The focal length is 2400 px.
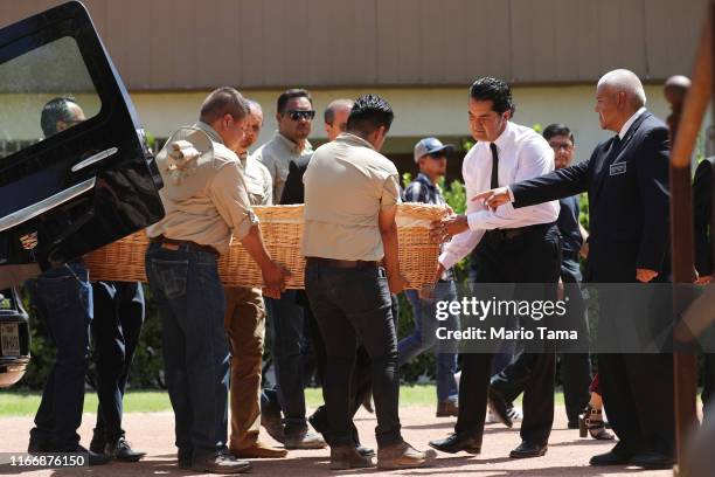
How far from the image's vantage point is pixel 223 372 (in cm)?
1339

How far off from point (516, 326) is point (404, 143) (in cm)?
2108

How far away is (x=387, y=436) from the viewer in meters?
13.5

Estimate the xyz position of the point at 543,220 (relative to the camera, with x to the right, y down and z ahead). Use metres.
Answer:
(1.13, -0.11, 14.58)

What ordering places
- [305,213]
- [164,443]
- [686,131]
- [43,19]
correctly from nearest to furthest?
[686,131] < [43,19] < [305,213] < [164,443]

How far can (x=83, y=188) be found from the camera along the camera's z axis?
11686 millimetres

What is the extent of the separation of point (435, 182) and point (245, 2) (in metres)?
13.1

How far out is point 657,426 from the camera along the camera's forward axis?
13264 mm

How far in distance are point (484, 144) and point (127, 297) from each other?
244 cm

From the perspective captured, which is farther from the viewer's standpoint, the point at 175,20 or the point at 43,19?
the point at 175,20

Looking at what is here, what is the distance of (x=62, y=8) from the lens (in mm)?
11555

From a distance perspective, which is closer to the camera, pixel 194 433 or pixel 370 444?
pixel 194 433

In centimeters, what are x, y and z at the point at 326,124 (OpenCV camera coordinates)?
(-22, -80, 1688)

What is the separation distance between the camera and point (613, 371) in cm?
1389

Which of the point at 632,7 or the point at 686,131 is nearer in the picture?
the point at 686,131

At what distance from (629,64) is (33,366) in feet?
39.3

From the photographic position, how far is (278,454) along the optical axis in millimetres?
14801

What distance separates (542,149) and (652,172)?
5.57 ft

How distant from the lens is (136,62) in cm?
3390

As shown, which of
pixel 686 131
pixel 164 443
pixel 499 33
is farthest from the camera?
pixel 499 33

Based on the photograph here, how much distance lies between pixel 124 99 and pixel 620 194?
3126 millimetres

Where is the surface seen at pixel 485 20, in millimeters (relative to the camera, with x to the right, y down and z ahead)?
(1790, -3050, 33570)

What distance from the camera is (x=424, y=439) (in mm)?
16744
